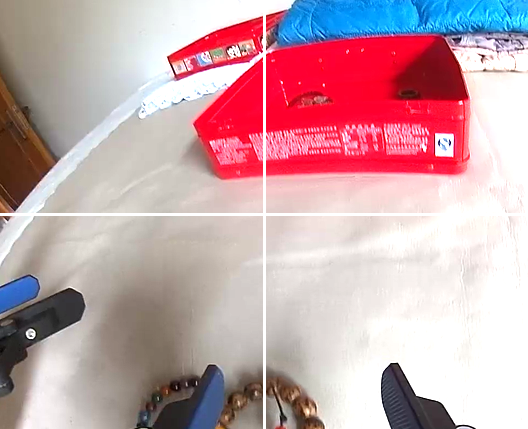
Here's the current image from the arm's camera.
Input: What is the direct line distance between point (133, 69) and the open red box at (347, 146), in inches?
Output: Around 39.9 in.
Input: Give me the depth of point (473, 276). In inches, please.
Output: Approximately 6.9 in.
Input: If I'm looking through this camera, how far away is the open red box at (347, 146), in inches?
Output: Its depth is about 10.6 in.
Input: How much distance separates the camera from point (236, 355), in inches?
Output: Estimated at 7.5 in.
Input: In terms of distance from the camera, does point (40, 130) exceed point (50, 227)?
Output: Yes
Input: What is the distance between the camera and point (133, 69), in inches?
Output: Approximately 39.9 in.
